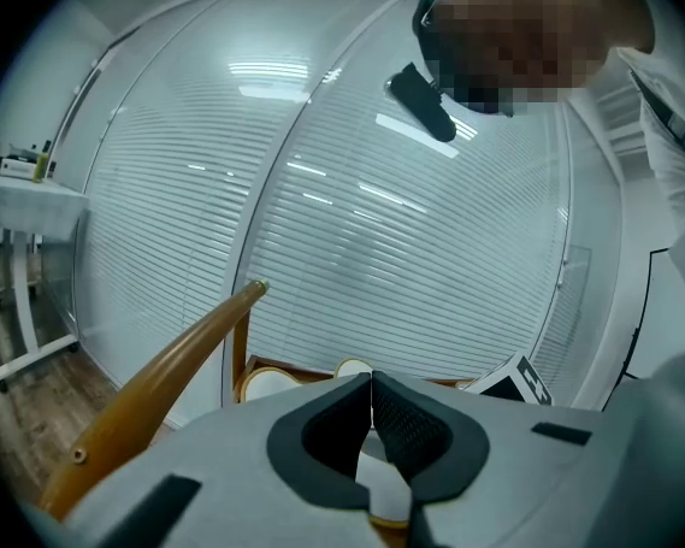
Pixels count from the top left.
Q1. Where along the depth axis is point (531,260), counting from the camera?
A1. 44.5 centimeters

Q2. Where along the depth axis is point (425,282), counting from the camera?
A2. 45.6 centimeters

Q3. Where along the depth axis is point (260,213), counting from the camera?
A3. 43.2 centimeters

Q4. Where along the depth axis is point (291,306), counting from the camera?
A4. 46.4 centimeters

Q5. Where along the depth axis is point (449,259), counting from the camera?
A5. 45.0 centimeters

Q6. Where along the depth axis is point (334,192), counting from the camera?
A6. 43.3 centimeters

